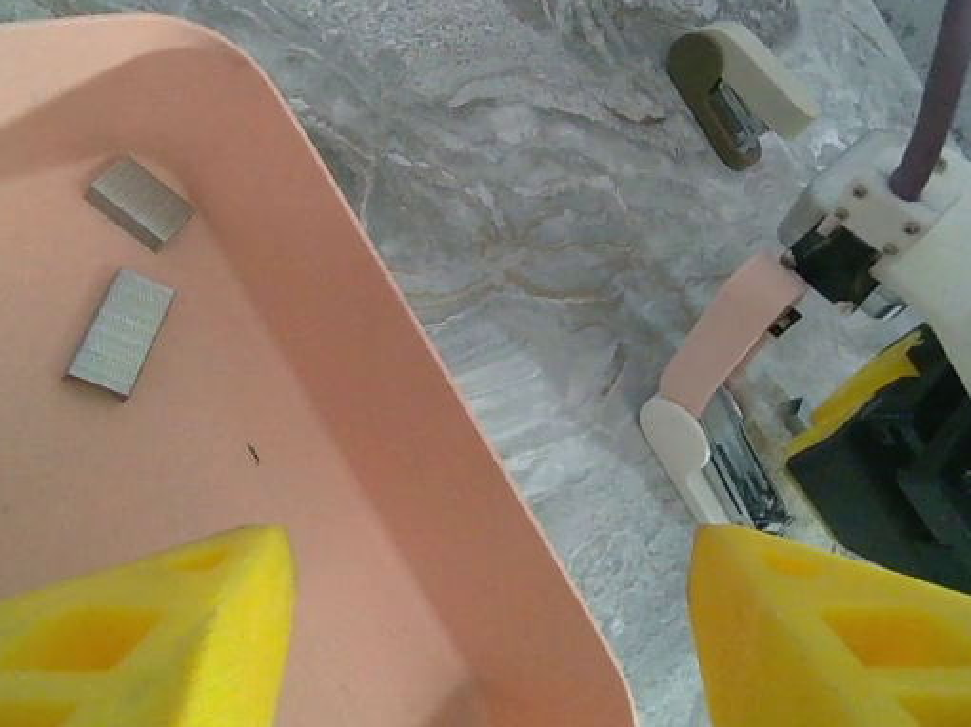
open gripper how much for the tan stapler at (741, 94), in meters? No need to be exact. approximately 0.04 meters
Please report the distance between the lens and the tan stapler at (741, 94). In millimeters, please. approximately 326 millimeters
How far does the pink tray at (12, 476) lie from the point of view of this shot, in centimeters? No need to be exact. approximately 14 centimeters
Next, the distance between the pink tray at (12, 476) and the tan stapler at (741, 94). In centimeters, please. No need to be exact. approximately 30 centimeters
